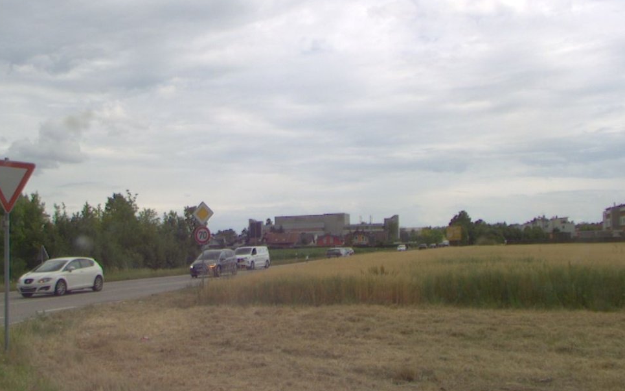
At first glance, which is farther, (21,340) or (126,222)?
(126,222)

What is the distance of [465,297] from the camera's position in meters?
16.6

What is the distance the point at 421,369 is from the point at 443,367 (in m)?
0.32

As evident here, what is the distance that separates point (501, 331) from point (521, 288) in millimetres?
4843

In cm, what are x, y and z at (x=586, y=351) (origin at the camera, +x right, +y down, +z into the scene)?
(405, 226, 994)

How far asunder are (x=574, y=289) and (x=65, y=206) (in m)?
44.5

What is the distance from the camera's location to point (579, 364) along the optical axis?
9.03 m

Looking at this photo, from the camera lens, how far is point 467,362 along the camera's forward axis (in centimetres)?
911

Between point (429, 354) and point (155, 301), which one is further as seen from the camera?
point (155, 301)

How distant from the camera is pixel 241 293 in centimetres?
1863

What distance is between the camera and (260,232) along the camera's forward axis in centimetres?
6623

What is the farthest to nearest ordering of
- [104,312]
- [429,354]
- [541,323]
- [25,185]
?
[104,312], [541,323], [429,354], [25,185]

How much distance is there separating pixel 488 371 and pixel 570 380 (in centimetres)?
91

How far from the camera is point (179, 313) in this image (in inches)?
575

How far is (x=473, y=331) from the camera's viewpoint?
39.6 feet

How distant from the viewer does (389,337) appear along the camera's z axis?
11.1 metres

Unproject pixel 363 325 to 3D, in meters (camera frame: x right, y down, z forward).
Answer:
(0.99, 2.53, 12.86)

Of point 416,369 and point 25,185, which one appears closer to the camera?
point 416,369

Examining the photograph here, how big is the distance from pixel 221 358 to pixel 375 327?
14.1 feet

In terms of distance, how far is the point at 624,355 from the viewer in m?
9.97

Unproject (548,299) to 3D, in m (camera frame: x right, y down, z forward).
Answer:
(5.64, 2.45, 16.05)

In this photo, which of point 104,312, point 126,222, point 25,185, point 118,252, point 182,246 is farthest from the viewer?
point 182,246

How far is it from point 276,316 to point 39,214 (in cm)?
3759
